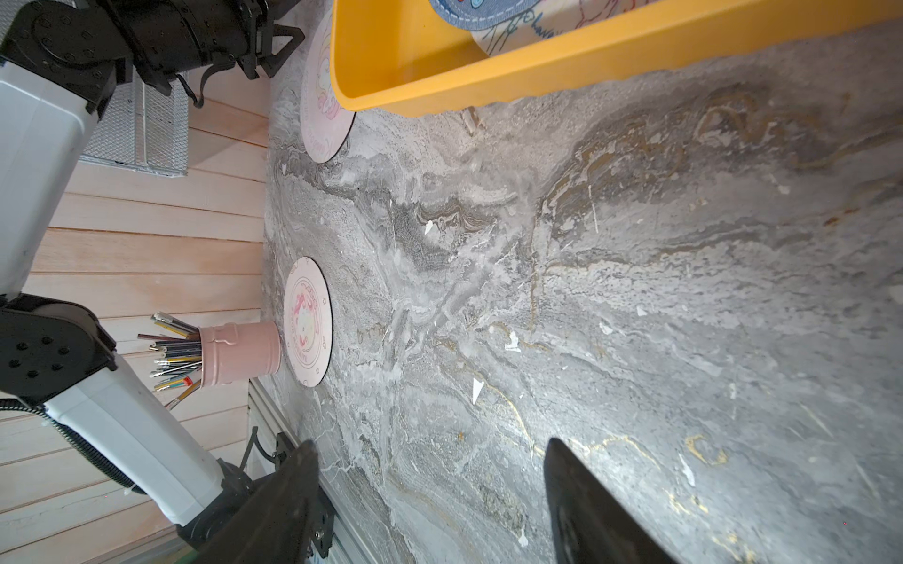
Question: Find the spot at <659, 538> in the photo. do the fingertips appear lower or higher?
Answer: In the photo, the fingertips appear higher than the spot at <659, 538>.

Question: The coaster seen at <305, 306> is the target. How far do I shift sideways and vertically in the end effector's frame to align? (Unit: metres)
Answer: Go 0.202 m to the left and 0.163 m down.

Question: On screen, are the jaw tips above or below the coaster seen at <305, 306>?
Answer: In the photo, the jaw tips are below the coaster seen at <305, 306>.

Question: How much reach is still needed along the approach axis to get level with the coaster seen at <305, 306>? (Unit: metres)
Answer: Still 0.349 m.

